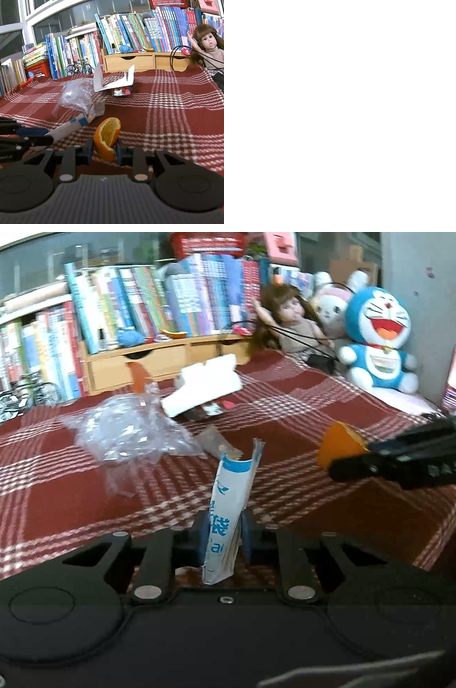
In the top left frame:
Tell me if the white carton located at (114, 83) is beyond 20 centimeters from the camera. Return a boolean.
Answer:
True
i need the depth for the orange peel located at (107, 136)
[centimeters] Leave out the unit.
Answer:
12.7
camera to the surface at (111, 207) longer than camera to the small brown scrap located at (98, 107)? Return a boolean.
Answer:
False
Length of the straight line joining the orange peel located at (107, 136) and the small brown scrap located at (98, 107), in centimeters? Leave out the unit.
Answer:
16.2
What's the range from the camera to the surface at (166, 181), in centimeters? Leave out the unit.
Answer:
5.2
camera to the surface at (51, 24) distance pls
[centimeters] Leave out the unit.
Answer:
83.0
